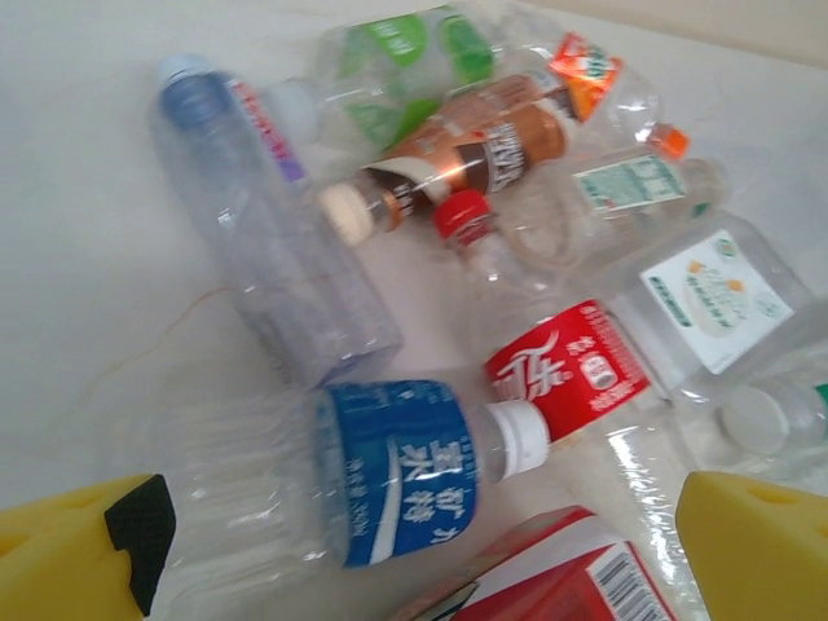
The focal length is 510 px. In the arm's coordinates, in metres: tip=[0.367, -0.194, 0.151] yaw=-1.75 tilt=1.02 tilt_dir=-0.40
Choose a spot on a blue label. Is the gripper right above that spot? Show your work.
Blue label: pixel (395, 466)
Going straight down, the gripper lands at: (335, 547)
Offset right in the picture ≈ 0.014 m
Offset up in the picture ≈ 0.023 m
Picture right, in the arm's axes = (cos(yaw), sin(yaw)) = (cos(-1.75), sin(-1.75)) = (-0.178, -0.984)
Picture up, in the arm's axes = (-sin(yaw), cos(yaw)) = (0.984, -0.178)
Move = offset right × picture right + offset up × picture up = 0.014 × (-0.178, -0.984) + 0.023 × (0.984, -0.178) = (0.020, -0.018) m
New position = tip + move = (0.367, -0.194) + (0.020, -0.018) = (0.387, -0.212) m
Length of the move = √(0.020² + (-0.018)²) = 0.027 m
Lined up (within 0.02 m)? 0.027 ≥ 0.02, so no
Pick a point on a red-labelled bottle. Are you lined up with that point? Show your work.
Red-labelled bottle: pixel (569, 369)
Going straight down, the gripper lands at: (335, 547)
Offset right in the picture ≈ 0.089 m
Offset up in the picture ≈ 0.068 m
Picture right, in the arm's axes = (cos(yaw), sin(yaw)) = (cos(-1.75), sin(-1.75)) = (-0.178, -0.984)
Picture up, in the arm's axes = (-sin(yaw), cos(yaw)) = (0.984, -0.178)
Move = offset right × picture right + offset up × picture up = 0.089 × (-0.178, -0.984) + 0.068 × (0.984, -0.178) = (0.051, -0.100) m
New position = tip + move = (0.367, -0.194) + (0.051, -0.100) = (0.418, -0.294) m
Length of the move = √(0.051² + (-0.100)²) = 0.112 m
Lined up (within 0.02 m)? 0.112 ≥ 0.02, so no
